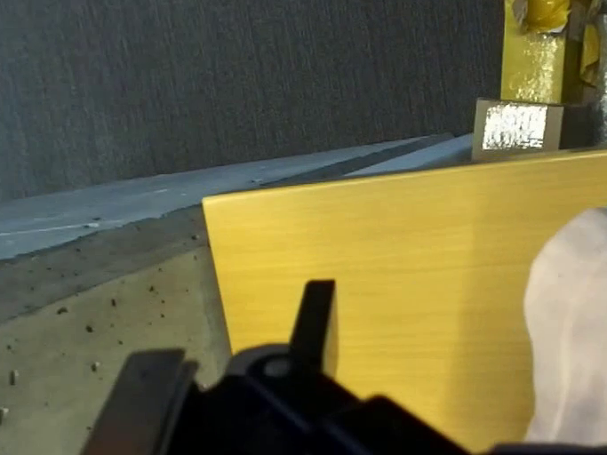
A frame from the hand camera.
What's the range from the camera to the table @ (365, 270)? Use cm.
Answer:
37.4cm
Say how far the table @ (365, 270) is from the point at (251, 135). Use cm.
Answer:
92.5cm
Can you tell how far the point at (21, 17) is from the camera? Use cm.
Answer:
147.5cm
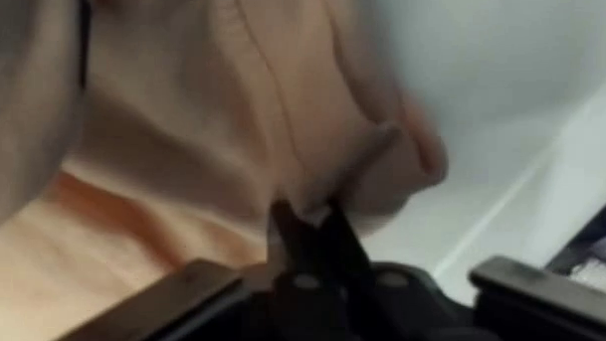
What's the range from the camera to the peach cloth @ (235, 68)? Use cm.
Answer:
15.5cm
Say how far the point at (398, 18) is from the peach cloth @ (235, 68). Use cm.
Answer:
3.7cm
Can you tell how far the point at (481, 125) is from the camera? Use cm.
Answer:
17.3cm
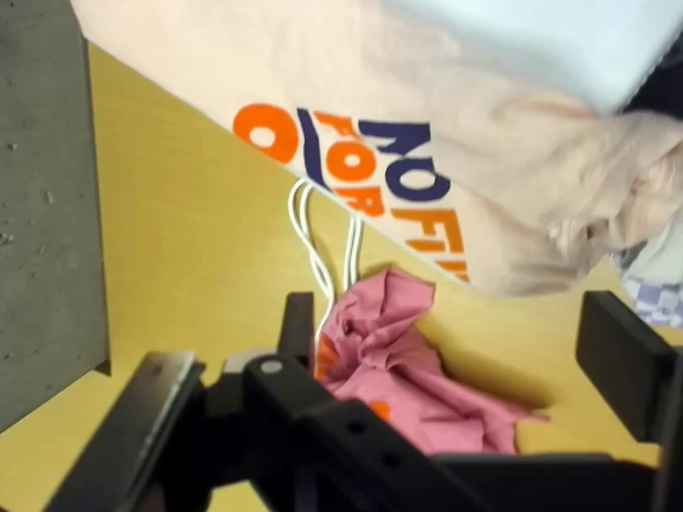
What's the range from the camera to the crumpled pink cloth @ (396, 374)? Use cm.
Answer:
58.8cm
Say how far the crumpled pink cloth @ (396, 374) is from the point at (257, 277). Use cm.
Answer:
20.5cm
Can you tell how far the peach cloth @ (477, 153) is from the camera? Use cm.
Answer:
34.7cm
